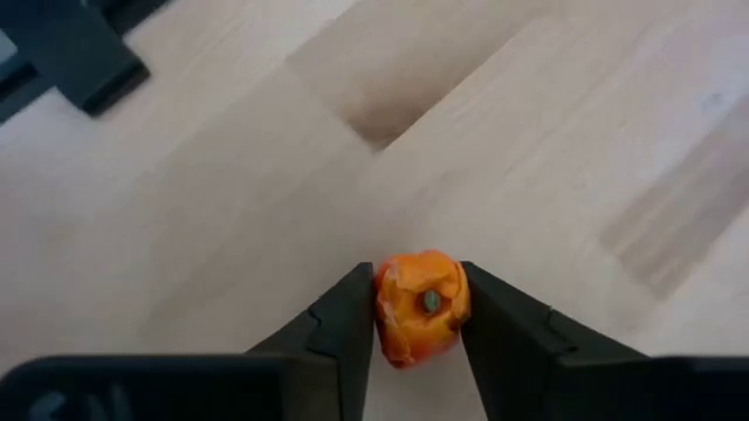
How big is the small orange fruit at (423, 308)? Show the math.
Real size ≈ 2.5 cm
Opposite edges: (418, 252), (429, 357)
Size in the image = √((429 − 418)² + (357 − 252)²) = 106 px
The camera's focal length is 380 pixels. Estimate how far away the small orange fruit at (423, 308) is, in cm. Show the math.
Depth = focal length × real size / size in the image = 380 × 2.5 / 106 = 9.0 cm
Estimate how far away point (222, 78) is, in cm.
13.3
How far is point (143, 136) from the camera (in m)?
0.13
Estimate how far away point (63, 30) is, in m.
0.13
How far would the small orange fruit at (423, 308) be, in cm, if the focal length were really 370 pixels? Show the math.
Depth = focal length × real size / size in the image = 370 × 2.5 / 106 = 8.7 cm
